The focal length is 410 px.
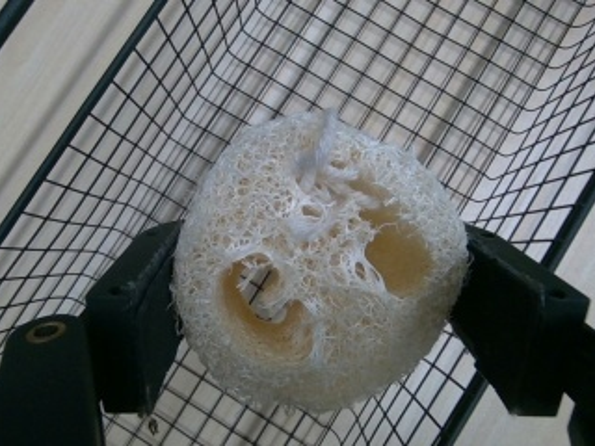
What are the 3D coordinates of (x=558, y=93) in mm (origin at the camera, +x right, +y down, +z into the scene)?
(132, -65, 209)

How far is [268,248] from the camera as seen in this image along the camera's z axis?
68mm

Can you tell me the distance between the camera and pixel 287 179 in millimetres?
68

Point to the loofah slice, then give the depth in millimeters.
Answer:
(317, 266), 69 millimeters

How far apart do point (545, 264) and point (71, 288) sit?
19.6 centimetres

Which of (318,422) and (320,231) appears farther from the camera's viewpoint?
(318,422)

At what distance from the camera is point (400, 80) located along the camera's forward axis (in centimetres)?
20.7

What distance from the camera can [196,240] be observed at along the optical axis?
0.229 feet

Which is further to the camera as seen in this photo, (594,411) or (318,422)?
(318,422)

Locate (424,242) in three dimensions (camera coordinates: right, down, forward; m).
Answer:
(0.022, 0.003, 0.072)

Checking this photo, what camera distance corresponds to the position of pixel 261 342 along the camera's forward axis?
7.2 cm

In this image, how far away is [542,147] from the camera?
20.6 cm

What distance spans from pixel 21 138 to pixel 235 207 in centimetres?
19.0

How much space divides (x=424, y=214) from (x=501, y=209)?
154 millimetres

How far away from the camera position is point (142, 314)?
0.067m

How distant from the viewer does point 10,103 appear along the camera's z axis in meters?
0.200

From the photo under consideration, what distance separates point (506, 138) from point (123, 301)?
7.98 inches
